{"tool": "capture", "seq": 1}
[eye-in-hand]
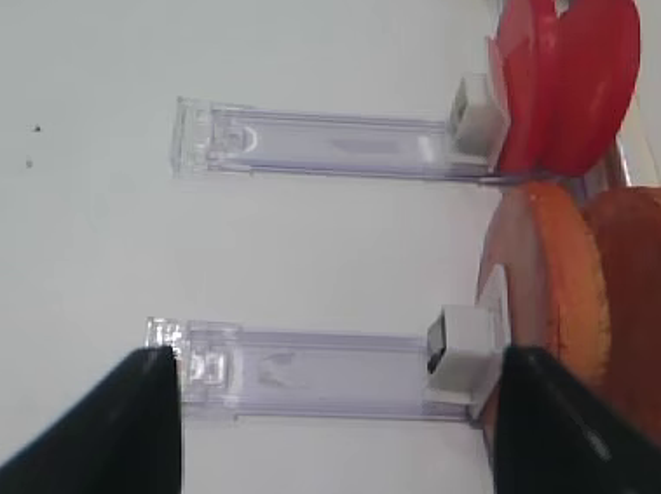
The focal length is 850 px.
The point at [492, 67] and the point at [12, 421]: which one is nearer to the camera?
the point at [12, 421]

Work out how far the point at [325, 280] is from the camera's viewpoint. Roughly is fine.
roughly 36 cm

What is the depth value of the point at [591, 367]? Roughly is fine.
roughly 25 cm

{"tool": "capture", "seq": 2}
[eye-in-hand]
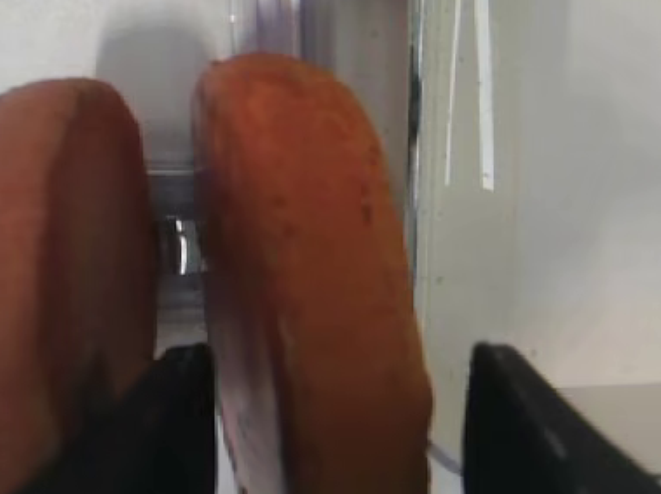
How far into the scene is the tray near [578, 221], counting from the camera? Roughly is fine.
roughly 20 cm

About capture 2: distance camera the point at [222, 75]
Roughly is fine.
roughly 13 cm

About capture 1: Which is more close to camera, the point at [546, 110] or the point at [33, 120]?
the point at [546, 110]

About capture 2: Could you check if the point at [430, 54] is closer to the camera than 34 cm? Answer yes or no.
yes

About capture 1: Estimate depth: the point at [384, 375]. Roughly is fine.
roughly 34 cm

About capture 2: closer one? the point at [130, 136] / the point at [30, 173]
the point at [30, 173]

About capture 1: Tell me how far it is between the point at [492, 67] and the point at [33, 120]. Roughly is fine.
roughly 21 cm

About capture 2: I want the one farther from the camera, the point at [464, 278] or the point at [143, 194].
the point at [464, 278]

